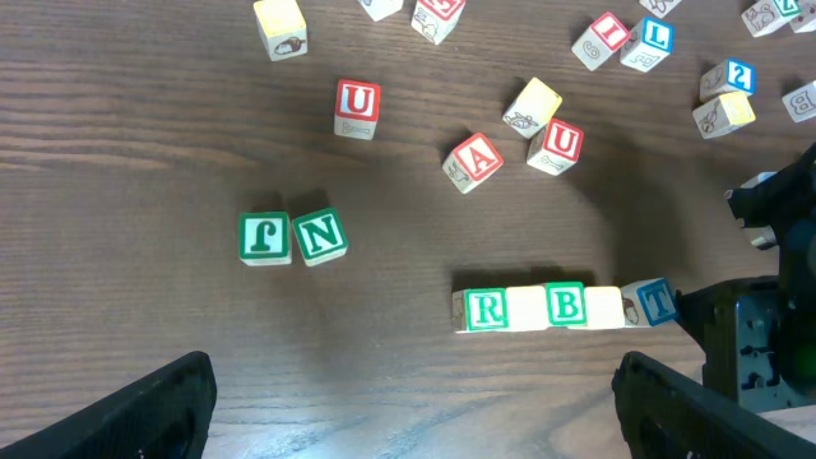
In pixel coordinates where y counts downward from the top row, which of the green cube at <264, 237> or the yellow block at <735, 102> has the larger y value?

The green cube.

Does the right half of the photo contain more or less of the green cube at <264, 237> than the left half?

Less.

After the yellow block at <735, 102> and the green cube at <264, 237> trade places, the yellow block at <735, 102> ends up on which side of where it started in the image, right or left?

Left.

